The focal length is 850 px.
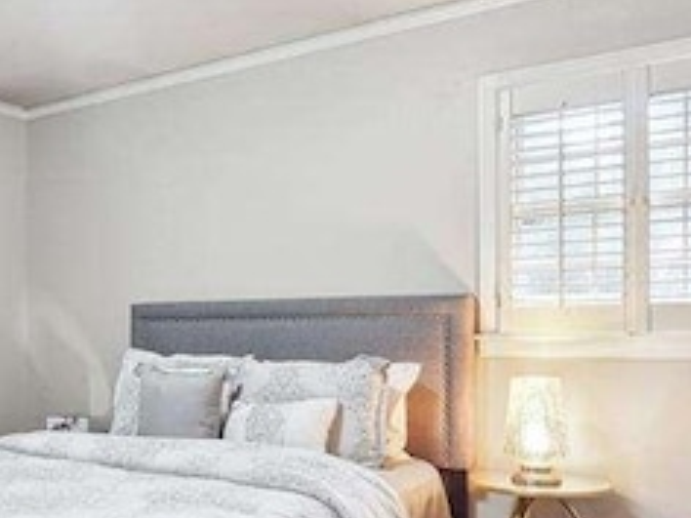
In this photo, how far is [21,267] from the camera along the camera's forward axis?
195 inches

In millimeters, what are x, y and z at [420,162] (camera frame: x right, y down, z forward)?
(280, -397, 3961)

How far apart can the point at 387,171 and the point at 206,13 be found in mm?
1053

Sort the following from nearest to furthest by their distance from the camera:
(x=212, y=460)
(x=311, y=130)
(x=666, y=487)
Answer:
(x=212, y=460) → (x=666, y=487) → (x=311, y=130)

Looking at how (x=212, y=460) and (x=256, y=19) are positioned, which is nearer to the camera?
(x=212, y=460)

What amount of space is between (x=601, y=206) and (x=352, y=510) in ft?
5.56

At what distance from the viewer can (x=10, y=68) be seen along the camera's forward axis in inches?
170

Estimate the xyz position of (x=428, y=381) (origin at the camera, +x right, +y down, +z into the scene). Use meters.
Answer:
(0.32, 0.52, 3.66)

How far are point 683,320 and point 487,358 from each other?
2.26ft

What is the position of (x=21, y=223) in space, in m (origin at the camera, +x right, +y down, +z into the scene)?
(-1.98, -0.23, 4.99)

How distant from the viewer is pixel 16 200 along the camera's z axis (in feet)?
16.3

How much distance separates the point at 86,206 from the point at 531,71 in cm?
243

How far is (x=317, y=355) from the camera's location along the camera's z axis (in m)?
3.90

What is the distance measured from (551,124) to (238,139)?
147 cm

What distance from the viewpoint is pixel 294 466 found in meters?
2.66

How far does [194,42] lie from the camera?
416 centimetres

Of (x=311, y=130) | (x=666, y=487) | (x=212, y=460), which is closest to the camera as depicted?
(x=212, y=460)

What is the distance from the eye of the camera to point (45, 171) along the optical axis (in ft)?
16.4

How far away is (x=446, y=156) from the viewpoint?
3.91 meters

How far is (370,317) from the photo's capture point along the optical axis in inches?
150

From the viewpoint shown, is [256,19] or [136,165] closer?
[256,19]

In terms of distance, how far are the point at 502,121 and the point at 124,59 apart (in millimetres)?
1854
